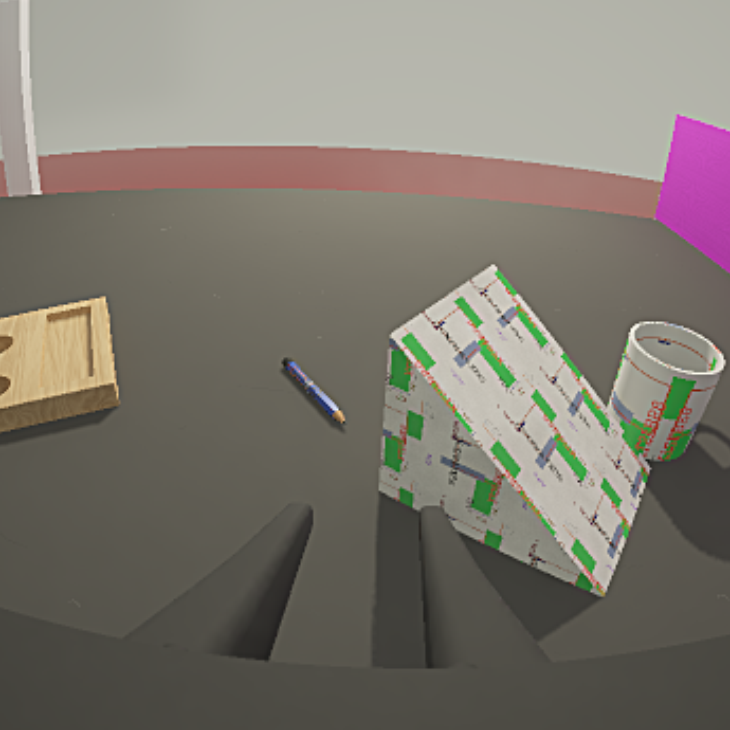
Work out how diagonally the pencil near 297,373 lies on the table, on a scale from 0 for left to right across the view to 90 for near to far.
57°
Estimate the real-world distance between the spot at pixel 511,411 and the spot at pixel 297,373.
7.7 inches
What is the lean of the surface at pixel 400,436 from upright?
0°
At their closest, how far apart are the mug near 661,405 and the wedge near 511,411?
0.3 inches
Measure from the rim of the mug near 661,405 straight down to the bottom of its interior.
3.0 inches
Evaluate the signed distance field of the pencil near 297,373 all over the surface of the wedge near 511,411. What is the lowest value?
2.1 inches
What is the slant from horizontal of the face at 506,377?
37°
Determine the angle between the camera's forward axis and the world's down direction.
57°
